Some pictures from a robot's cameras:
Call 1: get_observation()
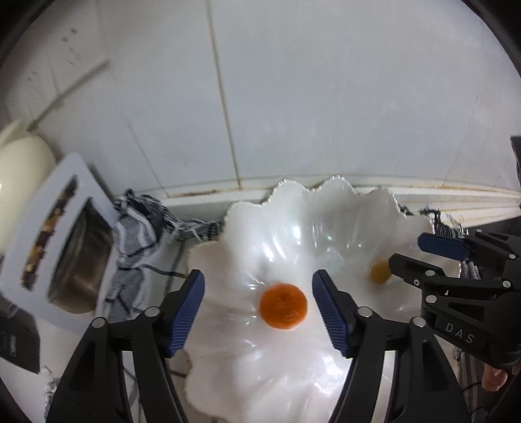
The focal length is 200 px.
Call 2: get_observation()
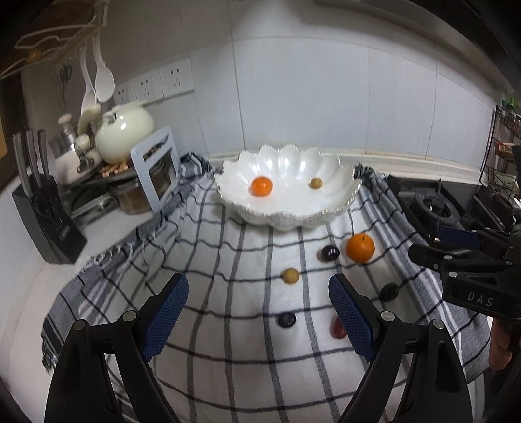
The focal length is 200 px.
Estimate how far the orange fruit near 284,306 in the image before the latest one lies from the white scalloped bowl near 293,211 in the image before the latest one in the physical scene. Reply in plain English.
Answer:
I'd say 10.1 cm.
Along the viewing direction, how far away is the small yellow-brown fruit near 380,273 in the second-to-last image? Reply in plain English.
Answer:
Close to 18.8 cm.
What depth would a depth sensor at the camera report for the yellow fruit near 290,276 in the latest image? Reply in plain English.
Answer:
Depth: 25.9 cm.
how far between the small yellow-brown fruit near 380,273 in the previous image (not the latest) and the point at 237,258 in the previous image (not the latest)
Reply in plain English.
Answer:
roughly 15.7 cm
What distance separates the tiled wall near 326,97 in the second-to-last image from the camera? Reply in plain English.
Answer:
Roughly 15.6 cm.
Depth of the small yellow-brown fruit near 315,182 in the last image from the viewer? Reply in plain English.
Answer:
That's 41.6 cm.
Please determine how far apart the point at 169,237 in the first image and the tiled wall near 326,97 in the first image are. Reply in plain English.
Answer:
About 24.6 cm apart.
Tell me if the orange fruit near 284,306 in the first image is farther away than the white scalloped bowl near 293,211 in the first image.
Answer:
no
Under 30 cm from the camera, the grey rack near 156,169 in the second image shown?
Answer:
no
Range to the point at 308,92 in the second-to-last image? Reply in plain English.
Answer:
It's 15.4 cm away.
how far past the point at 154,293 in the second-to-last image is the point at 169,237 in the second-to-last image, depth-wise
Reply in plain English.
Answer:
Looks like 4.0 cm.
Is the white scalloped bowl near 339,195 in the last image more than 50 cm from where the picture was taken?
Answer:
no
